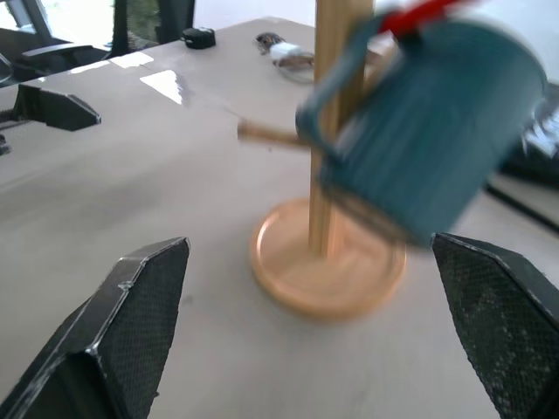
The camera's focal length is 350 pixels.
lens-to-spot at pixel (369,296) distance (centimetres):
24.3
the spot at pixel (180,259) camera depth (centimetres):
9.5
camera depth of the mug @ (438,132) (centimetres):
14.6
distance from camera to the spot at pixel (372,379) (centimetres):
20.7
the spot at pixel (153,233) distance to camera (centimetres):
30.7
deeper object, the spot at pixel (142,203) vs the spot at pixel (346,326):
spot at pixel (142,203)
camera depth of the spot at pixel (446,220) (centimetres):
15.4
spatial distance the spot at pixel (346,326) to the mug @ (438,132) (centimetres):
14.6
